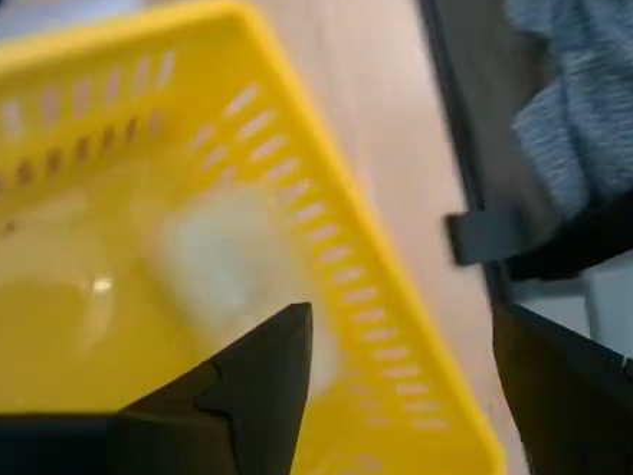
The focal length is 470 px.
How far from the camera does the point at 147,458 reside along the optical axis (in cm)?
4.1

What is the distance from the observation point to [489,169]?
0.791 feet

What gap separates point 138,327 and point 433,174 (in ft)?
0.473

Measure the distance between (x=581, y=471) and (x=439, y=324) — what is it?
0.470 ft

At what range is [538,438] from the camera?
80 millimetres

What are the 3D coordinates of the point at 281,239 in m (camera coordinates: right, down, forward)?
(-0.012, 0.001, 0.172)

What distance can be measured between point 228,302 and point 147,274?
0.088ft

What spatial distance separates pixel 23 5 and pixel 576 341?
16.6 cm

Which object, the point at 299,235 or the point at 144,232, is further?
the point at 299,235

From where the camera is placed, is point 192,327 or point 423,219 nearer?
point 192,327

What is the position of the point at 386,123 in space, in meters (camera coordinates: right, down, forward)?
(0.032, -0.052, 0.209)

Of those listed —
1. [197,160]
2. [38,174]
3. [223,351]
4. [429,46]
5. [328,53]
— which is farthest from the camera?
[429,46]

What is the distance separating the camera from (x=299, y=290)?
0.569 feet

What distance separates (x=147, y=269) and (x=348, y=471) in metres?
0.103

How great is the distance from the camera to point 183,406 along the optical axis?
0.062 m

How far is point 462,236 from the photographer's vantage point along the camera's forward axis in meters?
0.214

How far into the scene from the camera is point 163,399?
0.210 ft

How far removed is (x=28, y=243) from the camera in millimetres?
133

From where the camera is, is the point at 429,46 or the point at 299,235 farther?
the point at 429,46

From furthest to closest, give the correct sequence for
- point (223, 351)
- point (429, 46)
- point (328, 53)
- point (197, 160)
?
1. point (429, 46)
2. point (328, 53)
3. point (197, 160)
4. point (223, 351)

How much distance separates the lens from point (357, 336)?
172 millimetres

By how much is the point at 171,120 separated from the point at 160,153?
0.037ft

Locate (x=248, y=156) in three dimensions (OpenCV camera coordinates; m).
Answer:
(-0.023, -0.028, 0.162)
